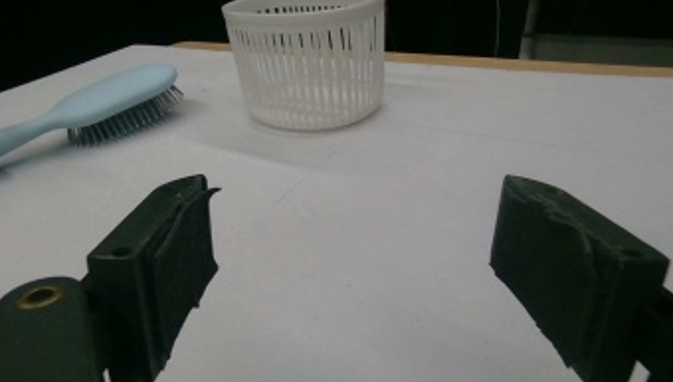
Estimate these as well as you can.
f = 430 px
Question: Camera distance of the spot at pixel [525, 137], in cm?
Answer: ~31.6 cm

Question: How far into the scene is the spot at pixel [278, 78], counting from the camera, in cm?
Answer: ~32.9 cm

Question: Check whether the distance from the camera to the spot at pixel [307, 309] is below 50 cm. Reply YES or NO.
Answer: YES

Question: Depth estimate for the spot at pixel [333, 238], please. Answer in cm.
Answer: ~23.7 cm

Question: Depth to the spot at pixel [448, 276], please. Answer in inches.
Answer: ~8.1 in

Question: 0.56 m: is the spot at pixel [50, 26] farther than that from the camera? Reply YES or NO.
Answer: YES

